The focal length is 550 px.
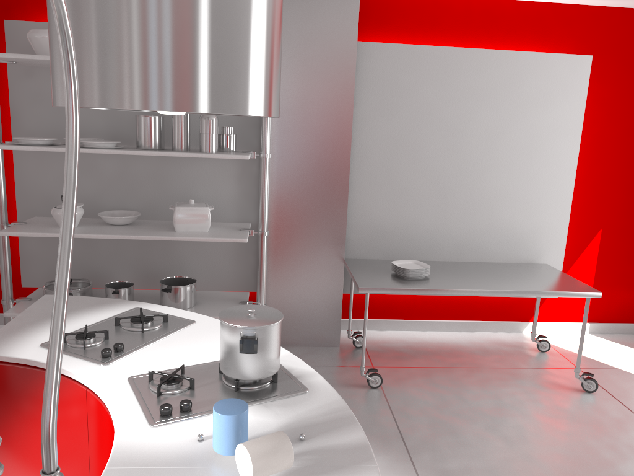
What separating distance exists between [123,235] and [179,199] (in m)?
0.64

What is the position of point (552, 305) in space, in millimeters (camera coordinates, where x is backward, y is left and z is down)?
(-4605, -1976, 569)

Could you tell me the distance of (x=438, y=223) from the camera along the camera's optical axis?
4.06 metres

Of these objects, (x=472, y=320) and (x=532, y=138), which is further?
(x=472, y=320)

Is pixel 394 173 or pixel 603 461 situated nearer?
pixel 603 461

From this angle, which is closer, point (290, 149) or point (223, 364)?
point (223, 364)

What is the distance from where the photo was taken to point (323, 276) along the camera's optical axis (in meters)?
4.01

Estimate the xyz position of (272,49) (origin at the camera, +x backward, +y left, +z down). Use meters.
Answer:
(-1.51, 0.12, -0.52)

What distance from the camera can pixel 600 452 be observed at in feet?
9.59

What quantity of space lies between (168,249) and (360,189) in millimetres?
1448

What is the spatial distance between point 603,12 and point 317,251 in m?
2.82

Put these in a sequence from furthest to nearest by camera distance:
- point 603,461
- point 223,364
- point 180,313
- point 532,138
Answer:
point 532,138, point 603,461, point 180,313, point 223,364

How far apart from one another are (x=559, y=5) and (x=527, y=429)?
10.0 ft

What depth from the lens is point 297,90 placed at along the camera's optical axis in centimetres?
372

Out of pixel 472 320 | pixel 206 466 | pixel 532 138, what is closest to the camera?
pixel 206 466

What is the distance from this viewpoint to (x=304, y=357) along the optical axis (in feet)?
12.9

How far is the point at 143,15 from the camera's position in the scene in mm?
1285

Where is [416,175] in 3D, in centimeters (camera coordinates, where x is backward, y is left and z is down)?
(-398, -72, -45)

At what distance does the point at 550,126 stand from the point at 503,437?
7.35ft

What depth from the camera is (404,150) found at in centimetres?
393

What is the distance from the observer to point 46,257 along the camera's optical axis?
3.89 meters

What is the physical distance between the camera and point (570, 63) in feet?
12.8

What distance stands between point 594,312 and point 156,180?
3.71m
